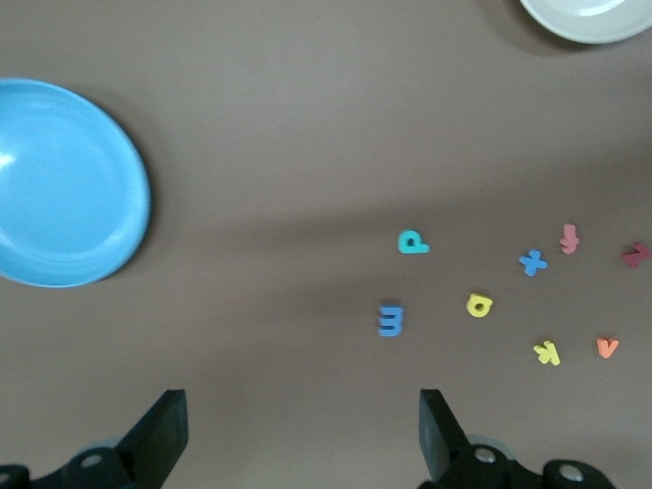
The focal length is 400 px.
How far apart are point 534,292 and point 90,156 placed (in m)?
0.507

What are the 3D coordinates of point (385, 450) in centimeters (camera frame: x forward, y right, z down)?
(50.7, 7.3, 26.1)

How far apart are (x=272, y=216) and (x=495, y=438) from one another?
0.408 metres

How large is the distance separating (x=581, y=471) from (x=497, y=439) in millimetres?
492

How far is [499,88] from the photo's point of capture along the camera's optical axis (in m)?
0.402

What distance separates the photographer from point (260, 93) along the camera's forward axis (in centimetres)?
38.9

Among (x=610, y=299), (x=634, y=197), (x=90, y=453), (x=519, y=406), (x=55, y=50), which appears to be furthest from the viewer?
(x=519, y=406)

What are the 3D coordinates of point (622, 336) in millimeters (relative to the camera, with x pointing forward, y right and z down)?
(487, 366, 109)

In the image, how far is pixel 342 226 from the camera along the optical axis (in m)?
0.429

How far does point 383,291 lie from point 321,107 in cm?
21.1

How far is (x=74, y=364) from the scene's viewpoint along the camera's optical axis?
1.476 ft

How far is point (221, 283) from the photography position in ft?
1.430

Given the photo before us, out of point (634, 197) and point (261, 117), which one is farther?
point (634, 197)

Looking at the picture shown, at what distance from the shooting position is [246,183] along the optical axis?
410 millimetres

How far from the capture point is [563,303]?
0.470m

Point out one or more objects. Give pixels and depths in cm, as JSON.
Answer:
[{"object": "blue plate", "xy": [61, 183], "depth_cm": 39.4}]

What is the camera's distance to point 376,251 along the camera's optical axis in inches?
17.25

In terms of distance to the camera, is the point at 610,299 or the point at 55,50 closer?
the point at 55,50
